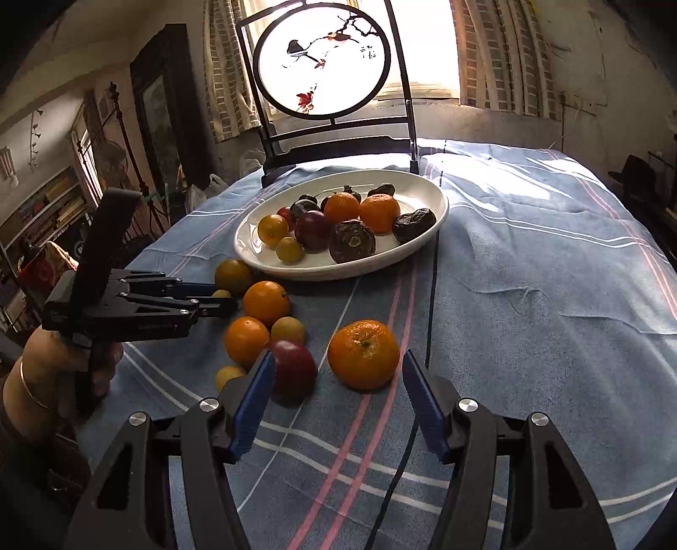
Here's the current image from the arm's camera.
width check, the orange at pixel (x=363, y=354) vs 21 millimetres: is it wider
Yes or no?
Yes.

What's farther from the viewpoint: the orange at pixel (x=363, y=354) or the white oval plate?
The white oval plate.

